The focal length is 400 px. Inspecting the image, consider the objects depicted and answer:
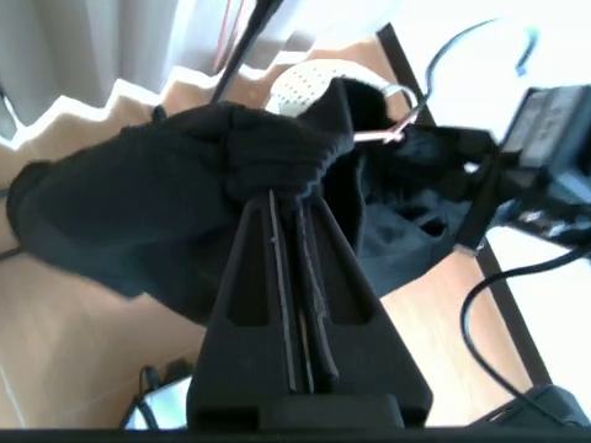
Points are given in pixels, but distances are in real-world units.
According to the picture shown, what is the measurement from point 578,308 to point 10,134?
183.5 centimetres

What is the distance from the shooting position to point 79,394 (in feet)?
3.381

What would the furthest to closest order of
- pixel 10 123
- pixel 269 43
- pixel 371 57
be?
pixel 371 57 > pixel 269 43 > pixel 10 123

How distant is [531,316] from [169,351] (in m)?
1.319

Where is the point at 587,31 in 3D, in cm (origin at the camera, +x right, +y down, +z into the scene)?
(77.4, -50.8, 114.8)

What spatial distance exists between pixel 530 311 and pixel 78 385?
5.130 ft

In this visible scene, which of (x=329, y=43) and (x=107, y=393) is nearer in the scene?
(x=107, y=393)

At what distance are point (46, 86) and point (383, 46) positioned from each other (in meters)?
1.275

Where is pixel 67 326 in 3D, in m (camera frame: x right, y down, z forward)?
(-0.631, 0.292, 1.046)

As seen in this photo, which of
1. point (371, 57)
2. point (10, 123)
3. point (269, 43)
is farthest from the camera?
point (371, 57)

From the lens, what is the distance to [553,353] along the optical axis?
1.551 m

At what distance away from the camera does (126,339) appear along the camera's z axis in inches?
43.54

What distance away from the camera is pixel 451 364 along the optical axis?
1.563m

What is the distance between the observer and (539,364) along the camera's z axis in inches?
63.38

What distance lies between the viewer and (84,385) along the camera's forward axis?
1040mm

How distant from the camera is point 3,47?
29.20 inches

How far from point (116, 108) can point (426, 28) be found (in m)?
1.131

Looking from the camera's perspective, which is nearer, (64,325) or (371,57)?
(64,325)

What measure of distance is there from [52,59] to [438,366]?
5.159 feet

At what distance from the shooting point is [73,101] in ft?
3.599

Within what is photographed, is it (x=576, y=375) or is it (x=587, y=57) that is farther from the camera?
(x=576, y=375)

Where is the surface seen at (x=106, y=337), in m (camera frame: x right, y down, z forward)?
(-0.535, 0.330, 1.084)

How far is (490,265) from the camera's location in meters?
1.671
